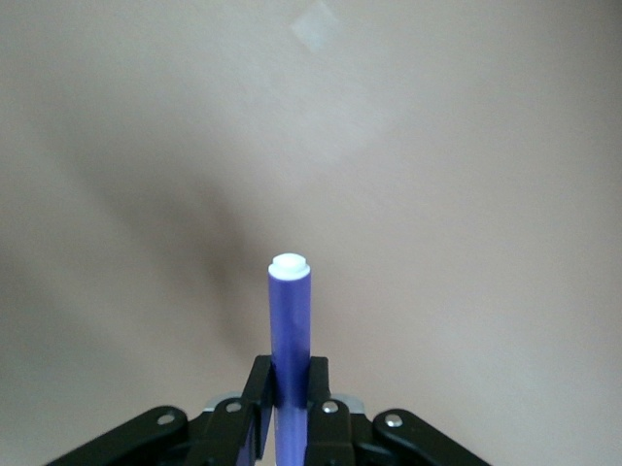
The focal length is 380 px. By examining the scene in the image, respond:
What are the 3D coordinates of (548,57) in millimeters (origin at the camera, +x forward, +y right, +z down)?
(291, 183, -140)

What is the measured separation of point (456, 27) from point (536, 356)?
12.20 inches

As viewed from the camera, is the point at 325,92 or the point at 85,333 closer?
the point at 325,92

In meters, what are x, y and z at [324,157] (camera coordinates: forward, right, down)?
(0.291, 0.008, -0.061)

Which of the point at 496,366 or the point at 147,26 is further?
the point at 496,366

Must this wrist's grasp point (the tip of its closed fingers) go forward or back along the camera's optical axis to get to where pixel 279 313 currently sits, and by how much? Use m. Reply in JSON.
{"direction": "back", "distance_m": 0.025}

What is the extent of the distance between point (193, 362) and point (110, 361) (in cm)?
6.8

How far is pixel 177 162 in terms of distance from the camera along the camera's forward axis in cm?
27.8

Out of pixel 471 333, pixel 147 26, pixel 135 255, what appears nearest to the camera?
pixel 147 26

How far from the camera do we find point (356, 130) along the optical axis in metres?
0.288

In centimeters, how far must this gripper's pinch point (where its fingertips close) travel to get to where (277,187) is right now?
16.4

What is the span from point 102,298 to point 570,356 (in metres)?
0.437

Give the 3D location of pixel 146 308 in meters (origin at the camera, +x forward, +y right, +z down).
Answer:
(0.305, -0.137, 0.058)

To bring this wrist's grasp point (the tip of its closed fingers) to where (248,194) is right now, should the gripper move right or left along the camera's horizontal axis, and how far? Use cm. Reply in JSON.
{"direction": "left", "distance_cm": 4.0}

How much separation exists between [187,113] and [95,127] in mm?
65

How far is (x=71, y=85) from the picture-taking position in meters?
0.256

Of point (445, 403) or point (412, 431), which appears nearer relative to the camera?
point (412, 431)

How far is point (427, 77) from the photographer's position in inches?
11.17

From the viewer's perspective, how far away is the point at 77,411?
0.322 meters

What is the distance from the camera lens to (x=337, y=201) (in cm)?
30.1

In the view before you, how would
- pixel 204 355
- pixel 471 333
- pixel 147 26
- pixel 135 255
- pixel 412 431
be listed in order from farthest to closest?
1. pixel 471 333
2. pixel 204 355
3. pixel 135 255
4. pixel 147 26
5. pixel 412 431

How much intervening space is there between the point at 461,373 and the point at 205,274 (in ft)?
0.845

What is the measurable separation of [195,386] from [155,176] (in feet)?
0.608

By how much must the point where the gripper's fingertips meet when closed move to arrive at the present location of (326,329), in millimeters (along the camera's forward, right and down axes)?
(166, 21, 19)

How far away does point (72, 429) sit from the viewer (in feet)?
1.071

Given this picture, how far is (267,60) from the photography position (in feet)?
0.877

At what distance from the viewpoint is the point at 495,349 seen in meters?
0.359
